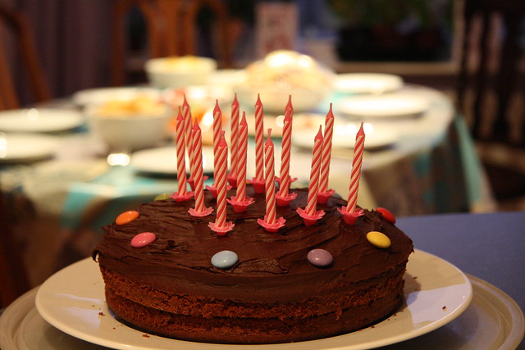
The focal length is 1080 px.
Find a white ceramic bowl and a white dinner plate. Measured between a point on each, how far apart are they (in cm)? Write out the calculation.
White ceramic bowl: pixel (130, 128), depth ≈ 232.2 cm
White dinner plate: pixel (348, 137), depth ≈ 237.5 cm
Gap in the image plane ≈ 47.6 cm
Depth gap = 237.5 − 232.2 = 5.3 cm
Distance = √(gap in the image plane² + depth gap²) = √(47.6² + 5.3²) = 47.9 cm
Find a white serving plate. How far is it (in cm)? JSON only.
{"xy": [384, 106], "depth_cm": 286.0}
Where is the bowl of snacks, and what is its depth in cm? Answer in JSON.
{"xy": [285, 82], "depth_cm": 277.0}
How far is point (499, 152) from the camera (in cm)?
358.6
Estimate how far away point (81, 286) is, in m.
1.54
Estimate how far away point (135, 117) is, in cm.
232.4
